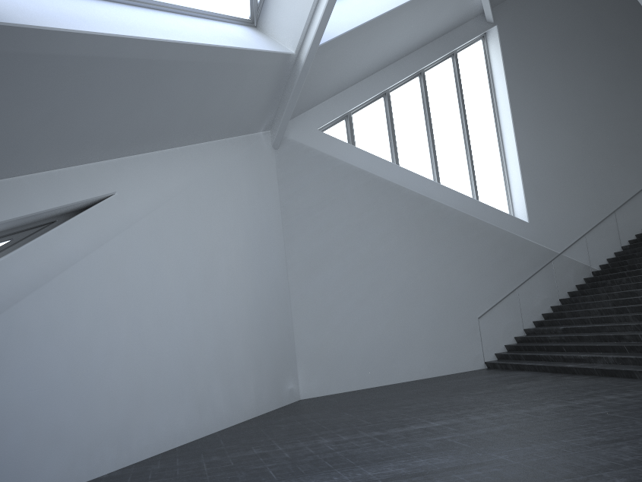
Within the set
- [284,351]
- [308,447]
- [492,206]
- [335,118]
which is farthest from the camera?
[492,206]

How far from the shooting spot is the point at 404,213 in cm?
1672

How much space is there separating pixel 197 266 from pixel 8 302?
414cm

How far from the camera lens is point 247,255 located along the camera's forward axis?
13075mm

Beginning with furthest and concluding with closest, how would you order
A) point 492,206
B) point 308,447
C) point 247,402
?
1. point 492,206
2. point 247,402
3. point 308,447

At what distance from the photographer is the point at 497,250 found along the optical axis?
17970 millimetres

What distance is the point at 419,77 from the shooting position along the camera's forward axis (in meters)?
18.4

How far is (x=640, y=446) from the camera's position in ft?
21.3

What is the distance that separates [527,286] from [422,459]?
12.2 metres

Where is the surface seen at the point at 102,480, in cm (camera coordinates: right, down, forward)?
(-255, 279, 795)

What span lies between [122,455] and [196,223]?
13.3ft

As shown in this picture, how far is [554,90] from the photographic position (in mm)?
20159

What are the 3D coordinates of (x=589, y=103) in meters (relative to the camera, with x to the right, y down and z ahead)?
(8.38, -4.27, 20.84)

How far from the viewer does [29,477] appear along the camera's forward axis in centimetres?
715

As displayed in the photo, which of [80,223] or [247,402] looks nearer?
[80,223]

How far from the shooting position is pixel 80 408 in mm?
8034

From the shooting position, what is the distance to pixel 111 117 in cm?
899

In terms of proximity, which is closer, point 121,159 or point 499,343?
point 121,159

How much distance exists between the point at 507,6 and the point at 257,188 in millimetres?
10702

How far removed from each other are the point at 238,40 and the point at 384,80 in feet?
21.0

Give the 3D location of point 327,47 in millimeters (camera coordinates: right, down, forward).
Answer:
(147, -4169, 14425)

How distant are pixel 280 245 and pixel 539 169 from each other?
8.70 meters

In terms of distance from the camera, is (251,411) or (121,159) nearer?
(121,159)
